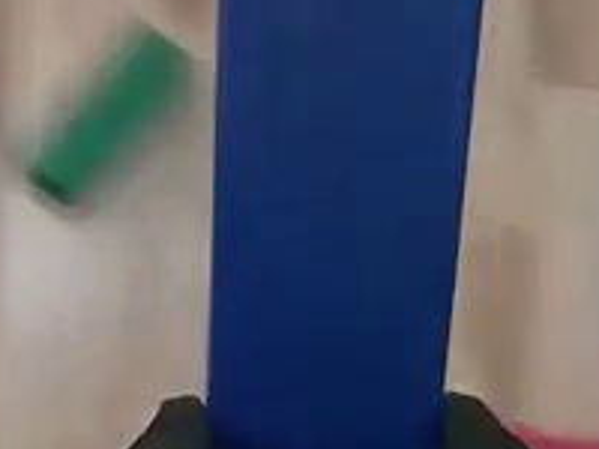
### Distance of the surface at column 546, row 345 from the lens? Round it. Answer in a sentence.
The surface at column 546, row 345 sits about 40cm away.

### Please report the distance between the lens and the blue block at column 342, row 246. Round it. Tell me briefly.
About 9cm from the camera.

### I need to know: is the surface at column 543, row 264 over 17cm from the camera?
yes

### i need the depth for the surface at column 423, row 309
Round it. Tell me briefly.
Looks like 10cm.

### Give the 3D distance separating the blue block at column 342, row 246 and the surface at column 49, row 282. Round it. Tell me briefly.
About 27cm, straight-line.

